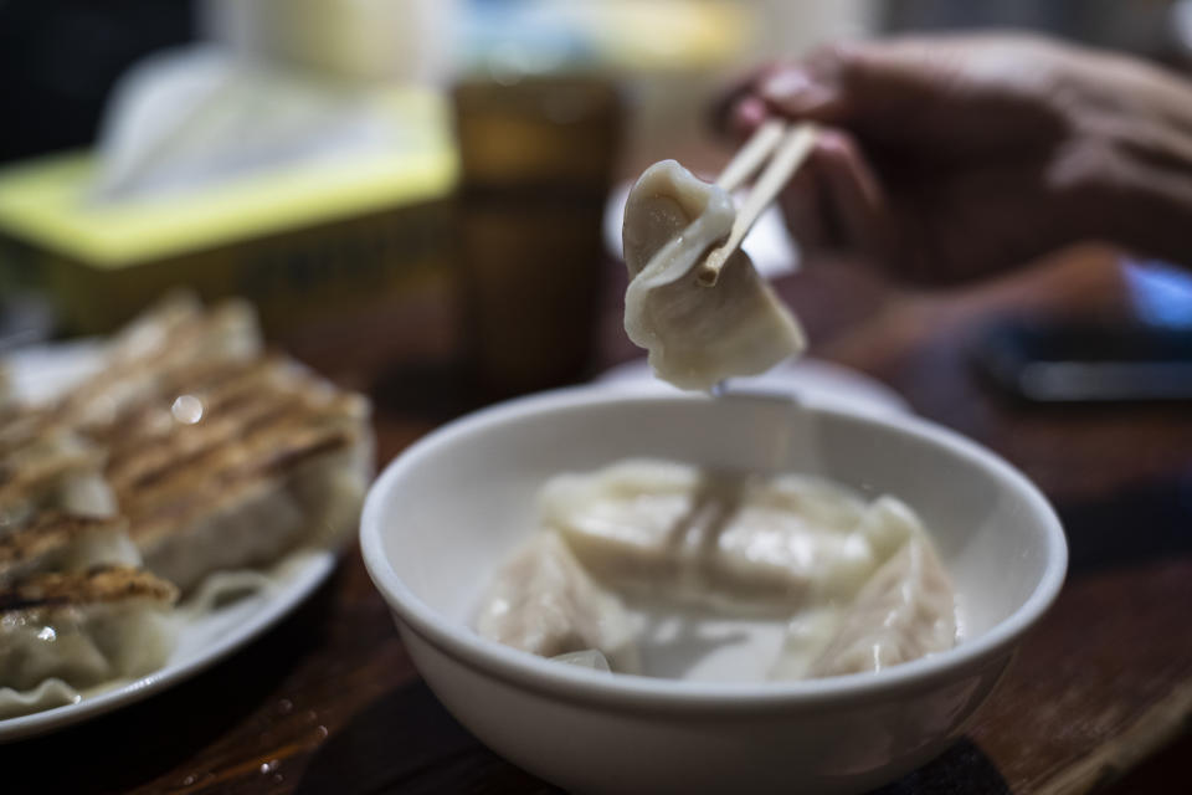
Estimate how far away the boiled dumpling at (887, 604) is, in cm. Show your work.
Opposite edges: (824, 644), (954, 644)
True span ≈ 3.4 cm
Apparent span = 954 - 824 = 130 px
Focal length ≈ 1550 px
Distance = focal length * true span / apparent span = 1550 * 3.4 / 130 = 40.5 cm
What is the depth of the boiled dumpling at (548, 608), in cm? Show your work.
Opposite edges: (477, 621), (634, 622)
True span ≈ 4.2 cm
Apparent span = sqrt((634 - 477)^2 + (622 - 621)^2) = 157 px
Distance = focal length * true span / apparent span = 1550 * 4.2 / 157 = 41.5 cm
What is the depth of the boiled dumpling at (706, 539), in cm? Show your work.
Opposite edges: (538, 499), (908, 540)
True span ≈ 10.6 cm
Apparent span = sqrt((908 - 538)^2 + (540 - 499)^2) = 372 px
Distance = focal length * true span / apparent span = 1550 * 10.6 / 372 = 44.2 cm
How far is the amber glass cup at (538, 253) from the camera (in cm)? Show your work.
Opposite edges: (538, 74), (548, 387)
True span ≈ 12.5 cm
Apparent span = sqrt((548 - 538)^2 + (387 - 74)^2) = 313 px
Distance = focal length * true span / apparent span = 1550 * 12.5 / 313 = 61.9 cm
